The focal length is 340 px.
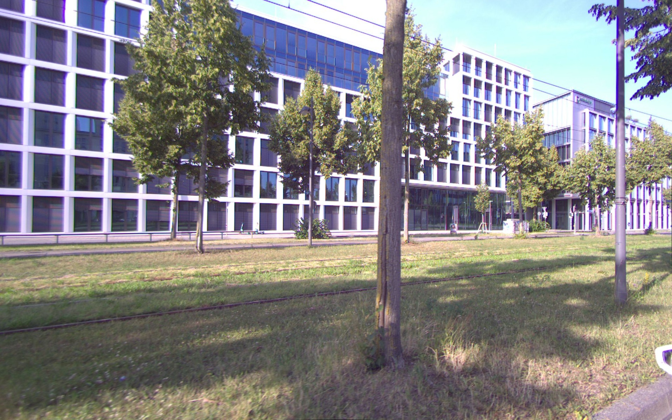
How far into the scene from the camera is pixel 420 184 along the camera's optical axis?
52.6 m

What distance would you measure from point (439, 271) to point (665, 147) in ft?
115

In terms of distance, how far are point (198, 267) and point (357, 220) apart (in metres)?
35.5

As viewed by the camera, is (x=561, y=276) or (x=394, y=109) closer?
(x=394, y=109)

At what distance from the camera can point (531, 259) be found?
10.8 metres

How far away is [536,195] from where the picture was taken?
39.1m

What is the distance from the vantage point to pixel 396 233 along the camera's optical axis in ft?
10.2

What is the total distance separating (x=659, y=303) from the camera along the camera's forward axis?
5306 millimetres

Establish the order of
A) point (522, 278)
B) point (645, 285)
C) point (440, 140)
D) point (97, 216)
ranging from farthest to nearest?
point (97, 216) → point (440, 140) → point (522, 278) → point (645, 285)

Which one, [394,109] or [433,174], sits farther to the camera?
[433,174]

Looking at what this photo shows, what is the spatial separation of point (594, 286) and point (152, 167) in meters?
24.1

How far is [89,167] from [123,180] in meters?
2.70

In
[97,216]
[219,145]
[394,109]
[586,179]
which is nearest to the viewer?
[394,109]

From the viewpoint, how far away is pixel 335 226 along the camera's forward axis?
140ft

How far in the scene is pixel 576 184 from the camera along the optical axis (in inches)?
1080

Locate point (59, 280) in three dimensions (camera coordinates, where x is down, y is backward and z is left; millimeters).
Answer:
(1376, -7221, 5849)

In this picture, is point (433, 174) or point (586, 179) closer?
point (586, 179)

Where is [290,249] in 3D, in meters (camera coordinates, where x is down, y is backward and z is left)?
(1.37, -13.20, 1.85)

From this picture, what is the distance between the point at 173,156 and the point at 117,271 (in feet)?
43.5

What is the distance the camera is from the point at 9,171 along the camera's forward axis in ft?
90.6

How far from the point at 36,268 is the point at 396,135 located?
33.6 feet

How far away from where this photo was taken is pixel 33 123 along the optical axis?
92.5ft

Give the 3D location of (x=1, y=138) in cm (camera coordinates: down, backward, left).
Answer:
(-567, -2738, 2678)
